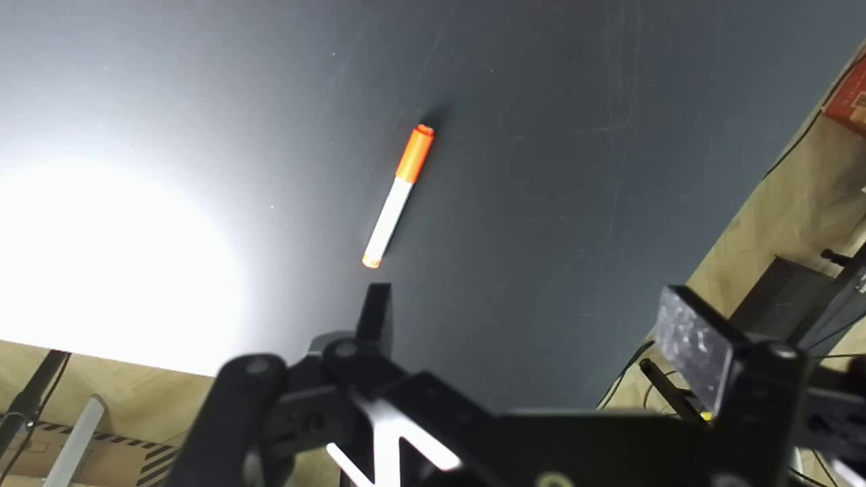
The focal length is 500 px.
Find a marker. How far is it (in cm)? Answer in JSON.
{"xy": [416, 151], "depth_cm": 41.8}
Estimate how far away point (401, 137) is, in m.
0.43
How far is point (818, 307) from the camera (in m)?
1.65
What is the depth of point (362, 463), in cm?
10.8
